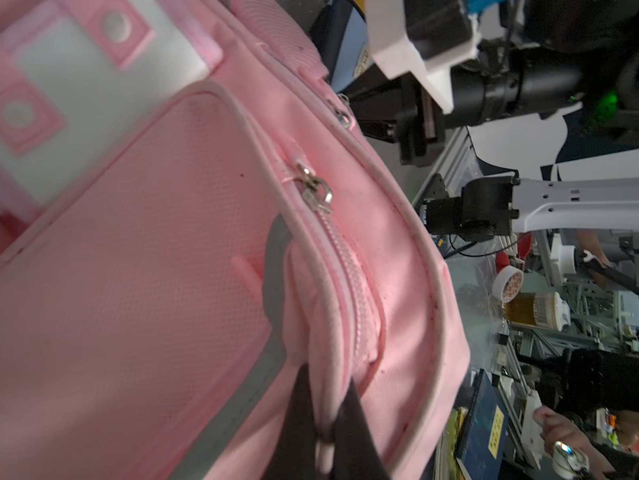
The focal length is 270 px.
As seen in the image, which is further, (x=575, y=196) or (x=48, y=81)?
(x=575, y=196)

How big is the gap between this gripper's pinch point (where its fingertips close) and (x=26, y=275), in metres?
0.12

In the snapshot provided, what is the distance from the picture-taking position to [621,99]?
0.566 feet

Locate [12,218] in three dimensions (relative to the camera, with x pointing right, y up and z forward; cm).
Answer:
(-12.0, 0.8, 10.5)

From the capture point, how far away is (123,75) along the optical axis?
4.30 inches

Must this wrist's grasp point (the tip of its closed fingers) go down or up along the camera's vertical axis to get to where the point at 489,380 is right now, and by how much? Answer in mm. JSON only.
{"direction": "down", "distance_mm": 247}

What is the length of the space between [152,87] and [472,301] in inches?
28.11

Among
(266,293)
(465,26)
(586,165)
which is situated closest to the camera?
(266,293)

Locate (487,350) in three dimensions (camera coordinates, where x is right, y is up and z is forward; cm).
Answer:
(42.6, -26.2, 68.9)

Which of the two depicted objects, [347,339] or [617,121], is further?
[617,121]

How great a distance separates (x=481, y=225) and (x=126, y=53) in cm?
44.7

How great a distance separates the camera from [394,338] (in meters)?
0.10

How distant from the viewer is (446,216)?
0.46 m

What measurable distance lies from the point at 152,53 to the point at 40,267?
0.09m

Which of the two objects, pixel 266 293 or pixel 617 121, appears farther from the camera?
pixel 617 121

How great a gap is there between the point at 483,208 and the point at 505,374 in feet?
1.97

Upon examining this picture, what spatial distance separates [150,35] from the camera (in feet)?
0.36

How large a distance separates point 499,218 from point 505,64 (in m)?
0.25

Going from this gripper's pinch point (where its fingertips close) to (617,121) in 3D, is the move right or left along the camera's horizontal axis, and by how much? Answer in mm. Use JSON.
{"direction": "right", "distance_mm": 207}

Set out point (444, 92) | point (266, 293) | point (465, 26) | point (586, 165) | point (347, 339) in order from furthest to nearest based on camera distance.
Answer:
point (586, 165)
point (444, 92)
point (465, 26)
point (266, 293)
point (347, 339)

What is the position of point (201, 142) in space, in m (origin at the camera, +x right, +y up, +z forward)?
(-0.048, 0.037, 0.109)

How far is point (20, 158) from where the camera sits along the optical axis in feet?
0.33

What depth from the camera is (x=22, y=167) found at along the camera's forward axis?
10.2 centimetres

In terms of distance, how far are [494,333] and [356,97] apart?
2.503ft

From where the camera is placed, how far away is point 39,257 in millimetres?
107

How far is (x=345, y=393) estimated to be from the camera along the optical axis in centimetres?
7.9

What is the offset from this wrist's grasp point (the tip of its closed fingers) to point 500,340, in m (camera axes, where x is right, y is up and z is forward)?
(0.499, -0.210, 0.651)
